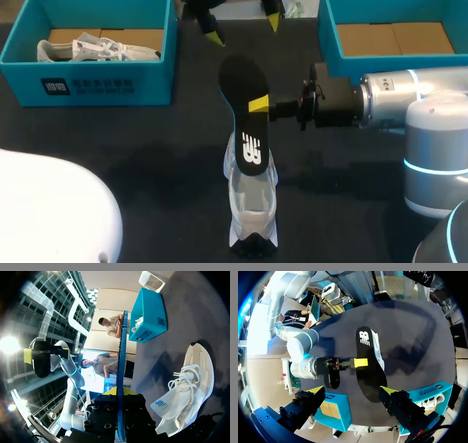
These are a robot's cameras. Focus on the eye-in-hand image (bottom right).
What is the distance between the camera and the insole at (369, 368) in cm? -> About 22.1 cm
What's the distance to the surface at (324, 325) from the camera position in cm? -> About 60.5 cm
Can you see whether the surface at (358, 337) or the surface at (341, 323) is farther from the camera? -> The surface at (341, 323)
